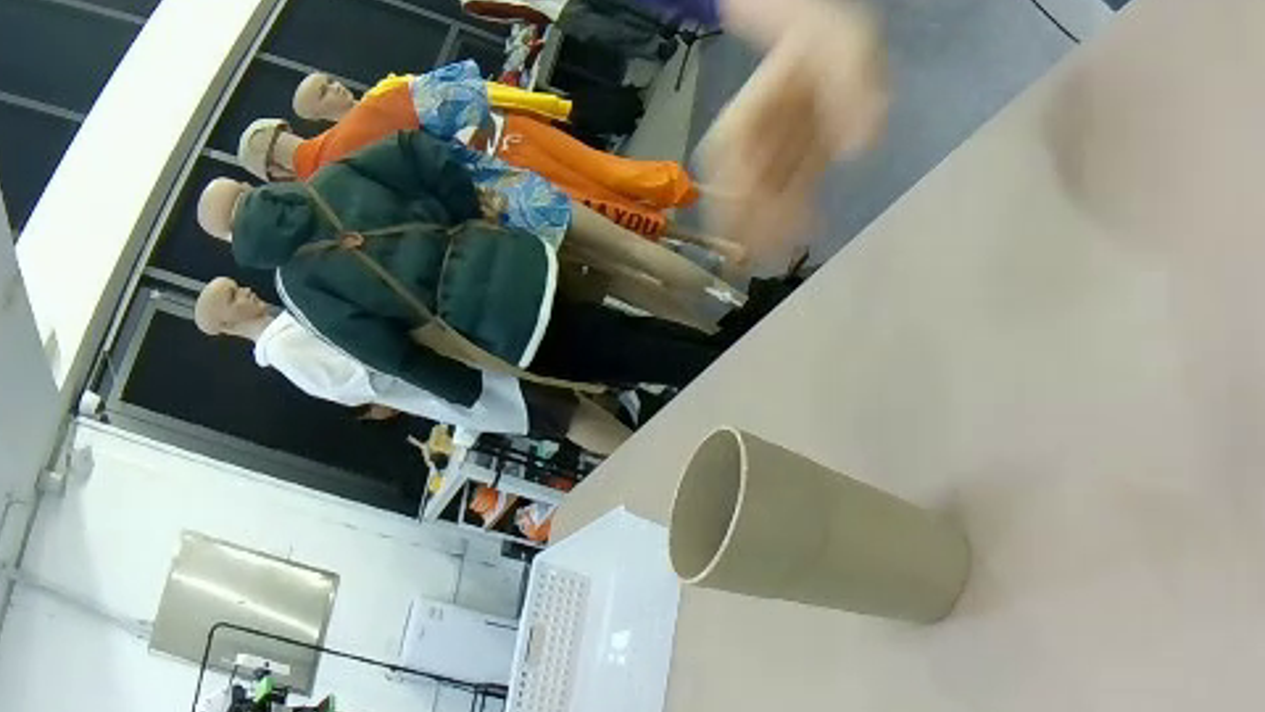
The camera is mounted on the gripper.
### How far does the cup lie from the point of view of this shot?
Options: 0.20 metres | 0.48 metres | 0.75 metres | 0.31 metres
0.48 metres

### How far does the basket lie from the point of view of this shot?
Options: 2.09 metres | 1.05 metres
1.05 metres

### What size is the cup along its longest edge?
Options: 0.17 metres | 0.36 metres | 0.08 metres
0.17 metres

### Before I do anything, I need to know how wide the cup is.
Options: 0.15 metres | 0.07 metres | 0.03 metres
0.07 metres

